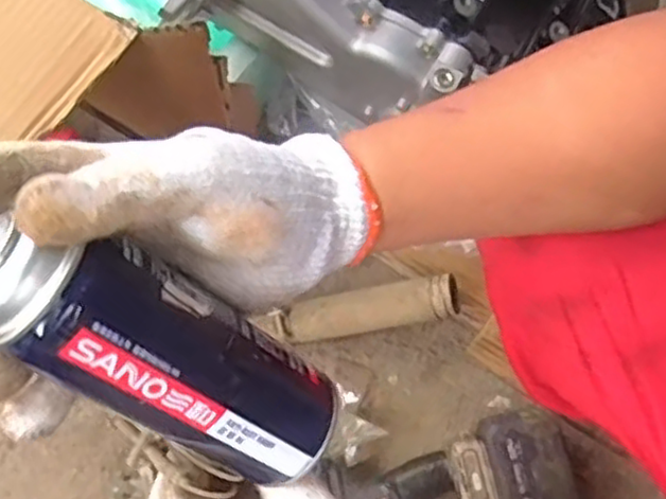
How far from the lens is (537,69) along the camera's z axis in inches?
13.29

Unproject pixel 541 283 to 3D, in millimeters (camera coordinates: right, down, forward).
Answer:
(114, 19, 405)

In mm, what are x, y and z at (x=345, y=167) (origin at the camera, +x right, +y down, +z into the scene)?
(5, -35, 312)

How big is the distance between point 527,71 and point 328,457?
49.1 cm

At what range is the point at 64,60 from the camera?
513 mm

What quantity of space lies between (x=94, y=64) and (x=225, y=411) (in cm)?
31.5

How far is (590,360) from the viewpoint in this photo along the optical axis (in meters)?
0.415

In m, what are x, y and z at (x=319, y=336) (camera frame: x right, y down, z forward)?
(-0.014, 0.089, 0.753)

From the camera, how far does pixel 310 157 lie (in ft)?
1.021

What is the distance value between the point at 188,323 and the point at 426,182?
0.120 metres

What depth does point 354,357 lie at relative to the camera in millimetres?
786

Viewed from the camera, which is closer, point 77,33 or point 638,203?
point 638,203

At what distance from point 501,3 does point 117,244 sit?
467 millimetres

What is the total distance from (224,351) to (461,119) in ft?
0.478

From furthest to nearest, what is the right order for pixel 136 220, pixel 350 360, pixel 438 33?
pixel 350 360 → pixel 438 33 → pixel 136 220

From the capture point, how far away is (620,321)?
395 millimetres

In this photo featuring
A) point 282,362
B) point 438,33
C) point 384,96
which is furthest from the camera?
point 384,96

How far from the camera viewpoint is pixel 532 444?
683mm

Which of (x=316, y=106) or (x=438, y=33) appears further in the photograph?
(x=316, y=106)

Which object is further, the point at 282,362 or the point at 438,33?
the point at 438,33

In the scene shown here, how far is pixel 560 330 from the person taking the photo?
0.413 meters

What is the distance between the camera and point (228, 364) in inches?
11.59

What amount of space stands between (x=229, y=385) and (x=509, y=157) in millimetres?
155
